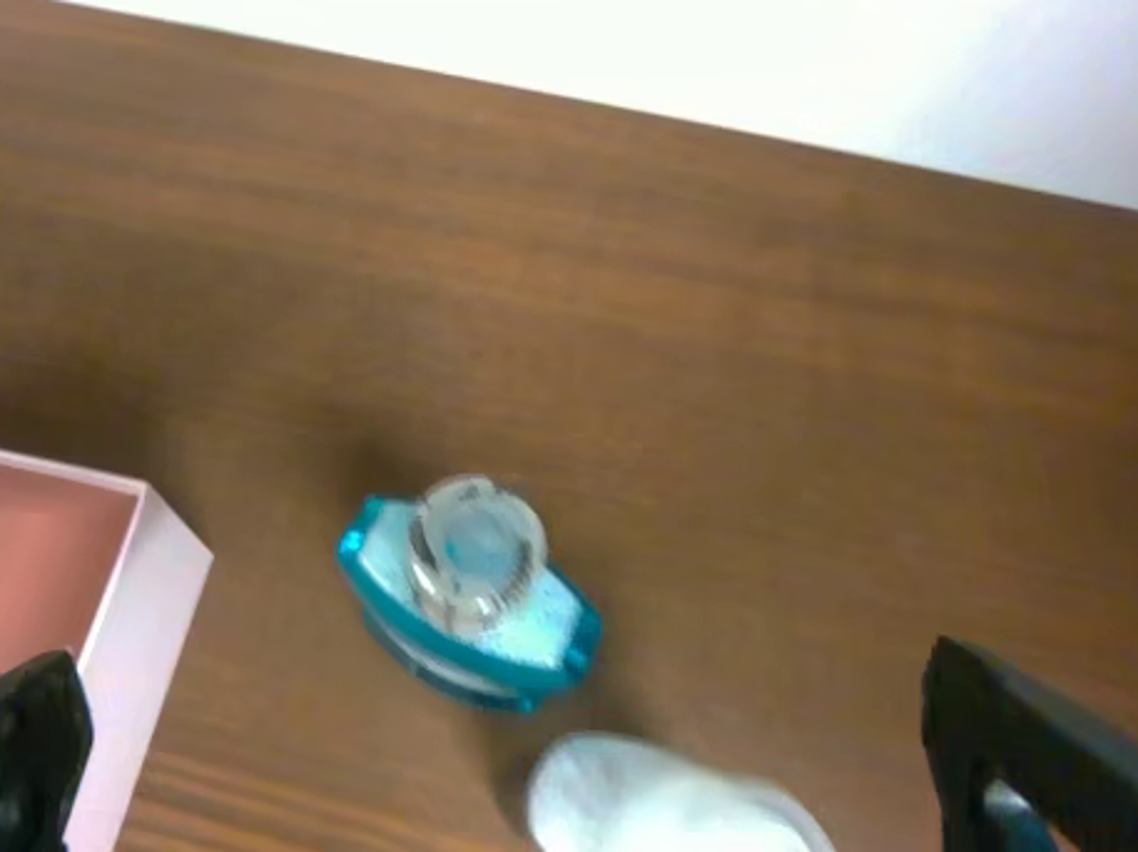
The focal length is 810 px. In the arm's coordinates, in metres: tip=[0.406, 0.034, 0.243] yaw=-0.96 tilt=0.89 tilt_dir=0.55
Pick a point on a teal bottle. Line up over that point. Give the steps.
Teal bottle: pixel (464, 589)
Spot straight below the gripper: (428, 771)
Offset right in the image: about 0.004 m
Offset up in the image: about 0.033 m
Image right, in the arm's axes = (cos(yaw), sin(yaw)) = (cos(-0.96), sin(-0.96)) = (0.574, -0.819)
Image up, in the arm's axes = (-sin(yaw), cos(yaw)) = (0.819, 0.574)
Move = offset right * image right + offset up * image up = 0.004 * (0.574, -0.819) + 0.033 * (0.819, 0.574) = (0.029, 0.016) m
Goal = tip + move = (0.406, 0.034) + (0.029, 0.016) = (0.435, 0.050) m
Distance to move = sqrt(0.029^2 + 0.016^2) = 0.033 m
Lined up before moving (within 0.02 m)? 0.033 >= 0.02, so no
